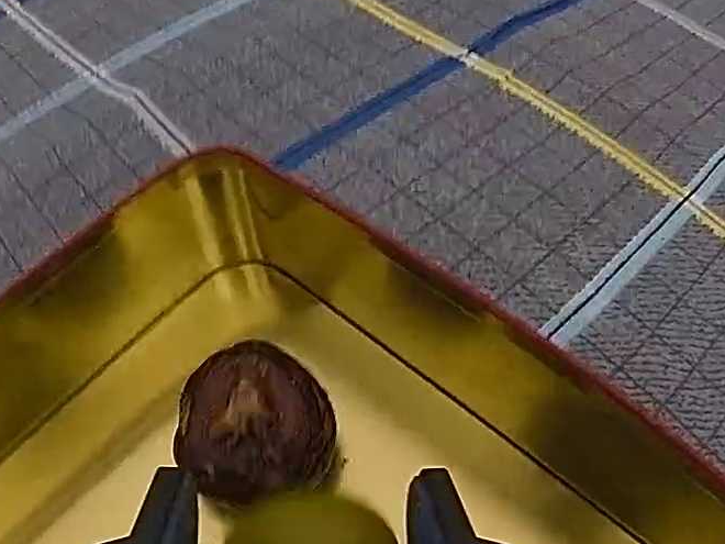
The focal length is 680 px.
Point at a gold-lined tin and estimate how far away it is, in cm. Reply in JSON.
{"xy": [723, 512], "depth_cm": 10.4}
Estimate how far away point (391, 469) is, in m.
0.161
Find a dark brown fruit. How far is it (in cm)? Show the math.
Pixel: (255, 435)
Edge pixels: (172, 443), (331, 402)
Apparent span = sqrt((331 - 172)^2 + (443 - 402)^2) = 164 px
True span: about 3.7 cm
Distance from the camera = focal length * true span / apparent span = 680 * 3.7 / 164 = 15.3 cm
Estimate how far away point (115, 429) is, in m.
0.175
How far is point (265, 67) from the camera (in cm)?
25.1
